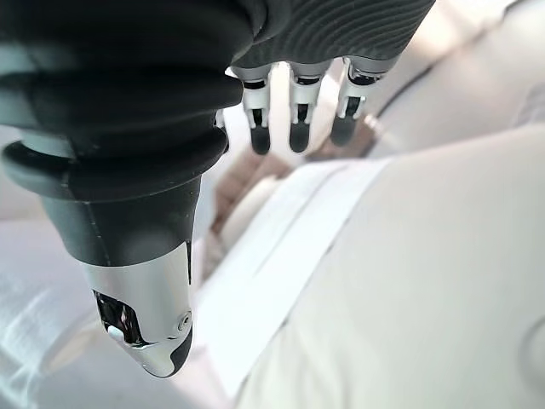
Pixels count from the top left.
Operator: Compute the depth of the surface at <402, 263> in camera coordinates.
Robot: 0.500 metres
Operator: the depth at the surface at <152, 308>?
Robot: 0.073 metres
Operator: How far from the surface at <112, 39> is the surface at <205, 143>?
Robot: 0.025 metres
Operator: How much distance separates the camera from the surface at <301, 326>?
Robot: 0.607 metres
Operator: camera to the surface at <292, 39> distance pls
Robot: 0.083 metres
